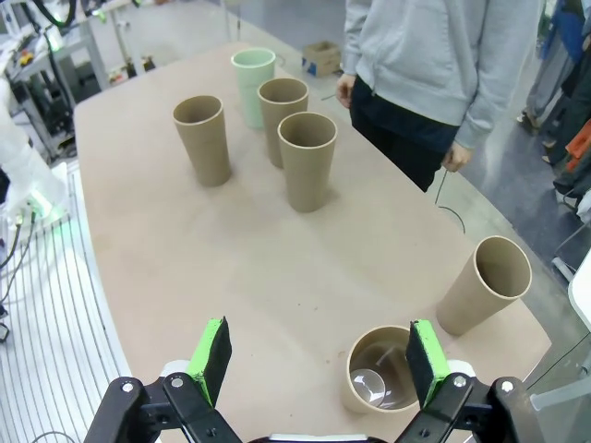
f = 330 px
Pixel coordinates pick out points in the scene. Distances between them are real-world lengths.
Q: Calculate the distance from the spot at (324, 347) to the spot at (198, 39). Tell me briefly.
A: Straight line: 354.1 cm.
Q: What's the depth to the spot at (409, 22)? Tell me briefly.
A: I'd say 56.4 cm.
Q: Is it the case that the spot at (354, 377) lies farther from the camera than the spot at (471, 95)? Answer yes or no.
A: No
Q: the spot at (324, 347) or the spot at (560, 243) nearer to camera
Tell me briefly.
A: The spot at (324, 347), I think.
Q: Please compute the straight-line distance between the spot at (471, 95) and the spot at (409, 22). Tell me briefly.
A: Looks like 21.4 cm.
